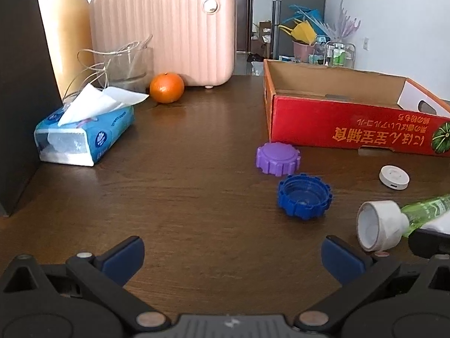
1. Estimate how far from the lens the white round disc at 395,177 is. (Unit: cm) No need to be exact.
31 cm.
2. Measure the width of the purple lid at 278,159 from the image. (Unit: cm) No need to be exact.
5 cm.
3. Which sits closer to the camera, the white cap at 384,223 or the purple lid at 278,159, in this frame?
The white cap.
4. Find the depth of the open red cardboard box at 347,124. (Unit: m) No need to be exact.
0.35 m.
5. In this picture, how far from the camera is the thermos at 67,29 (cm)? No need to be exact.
48 cm.
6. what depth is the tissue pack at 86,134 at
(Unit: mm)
303 mm.
